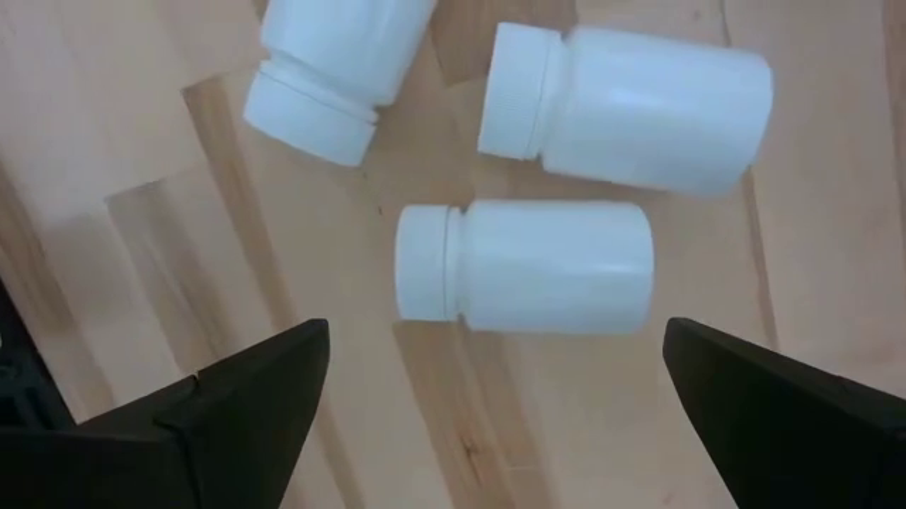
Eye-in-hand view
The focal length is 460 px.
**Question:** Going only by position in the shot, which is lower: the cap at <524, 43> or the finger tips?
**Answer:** The finger tips are lower in the shot.

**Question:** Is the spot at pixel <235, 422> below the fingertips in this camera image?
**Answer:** Yes.

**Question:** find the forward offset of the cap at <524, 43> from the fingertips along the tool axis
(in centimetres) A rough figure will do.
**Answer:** That'd be 3 centimetres.

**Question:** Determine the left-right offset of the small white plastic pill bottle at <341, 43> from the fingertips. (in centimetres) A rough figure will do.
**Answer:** Probably 4 centimetres left.

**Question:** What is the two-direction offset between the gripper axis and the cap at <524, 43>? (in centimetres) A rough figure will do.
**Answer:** It's 1 centimetre right and 7 centimetres up in the gripper's frame.

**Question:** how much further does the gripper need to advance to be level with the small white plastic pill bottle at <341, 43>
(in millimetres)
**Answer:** Looks like 33 millimetres.

